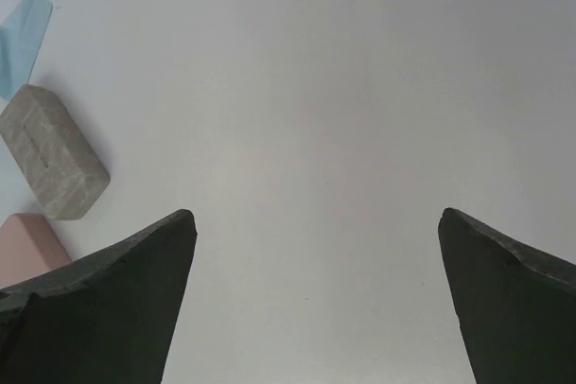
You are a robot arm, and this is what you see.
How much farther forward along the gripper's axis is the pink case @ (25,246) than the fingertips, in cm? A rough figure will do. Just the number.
13
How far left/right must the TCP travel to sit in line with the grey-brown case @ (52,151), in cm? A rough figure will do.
28 left
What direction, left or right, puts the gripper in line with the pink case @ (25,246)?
left
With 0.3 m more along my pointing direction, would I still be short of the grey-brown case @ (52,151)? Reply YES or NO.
NO.
